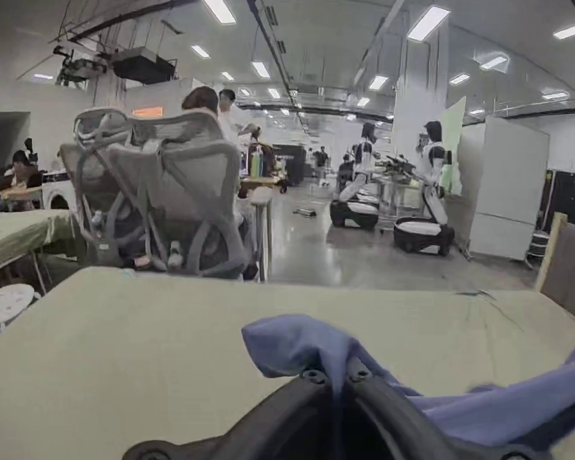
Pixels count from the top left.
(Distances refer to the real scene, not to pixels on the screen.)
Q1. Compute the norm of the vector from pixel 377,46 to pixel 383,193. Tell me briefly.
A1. Somewhere around 14.3 ft.

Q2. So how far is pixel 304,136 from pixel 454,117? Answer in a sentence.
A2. I get 15.9 ft.

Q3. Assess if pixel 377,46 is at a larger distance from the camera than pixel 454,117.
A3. Yep

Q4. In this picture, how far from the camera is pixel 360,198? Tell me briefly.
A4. Somewhere near 12.3 ft.

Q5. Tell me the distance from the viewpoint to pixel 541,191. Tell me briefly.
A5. 6.9 ft, roughly.

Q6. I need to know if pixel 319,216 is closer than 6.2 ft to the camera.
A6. Nope

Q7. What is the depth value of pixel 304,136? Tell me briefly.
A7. Close to 23.8 ft.

